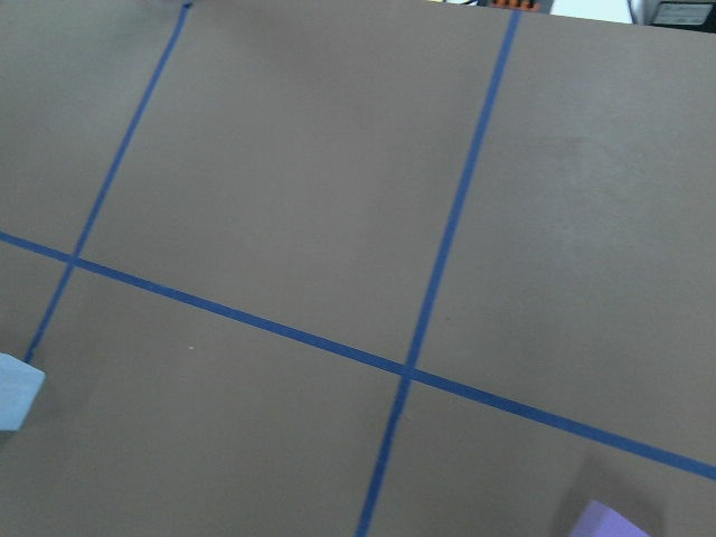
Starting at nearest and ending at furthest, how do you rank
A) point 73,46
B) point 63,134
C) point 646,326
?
point 646,326 → point 63,134 → point 73,46

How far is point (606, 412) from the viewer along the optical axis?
0.431m

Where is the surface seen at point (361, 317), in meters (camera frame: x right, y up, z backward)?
(0.004, -0.049, -0.497)

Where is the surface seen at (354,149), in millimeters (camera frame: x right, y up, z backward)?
(-4, 126, -554)

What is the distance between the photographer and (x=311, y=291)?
0.516 m

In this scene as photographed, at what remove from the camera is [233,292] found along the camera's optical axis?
0.532 meters

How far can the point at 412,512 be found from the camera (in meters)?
0.438

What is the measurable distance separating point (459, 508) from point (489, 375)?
11.4 cm

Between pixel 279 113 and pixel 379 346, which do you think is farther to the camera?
pixel 279 113

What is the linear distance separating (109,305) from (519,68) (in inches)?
19.91

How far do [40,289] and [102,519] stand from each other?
0.261 metres

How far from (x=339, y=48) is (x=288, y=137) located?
12.4 centimetres

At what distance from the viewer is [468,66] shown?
55.6cm

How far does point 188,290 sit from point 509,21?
451mm

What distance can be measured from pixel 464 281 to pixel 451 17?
0.308 m

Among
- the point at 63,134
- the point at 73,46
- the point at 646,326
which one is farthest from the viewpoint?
the point at 73,46

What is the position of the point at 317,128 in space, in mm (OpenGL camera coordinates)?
(-45, 153, -571)

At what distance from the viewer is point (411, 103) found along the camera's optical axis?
1.824ft

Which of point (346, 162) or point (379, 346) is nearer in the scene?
point (379, 346)

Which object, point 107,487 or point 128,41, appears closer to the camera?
point 107,487

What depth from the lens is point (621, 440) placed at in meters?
0.423

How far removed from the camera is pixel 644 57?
1.695 feet

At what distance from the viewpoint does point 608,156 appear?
1.623ft
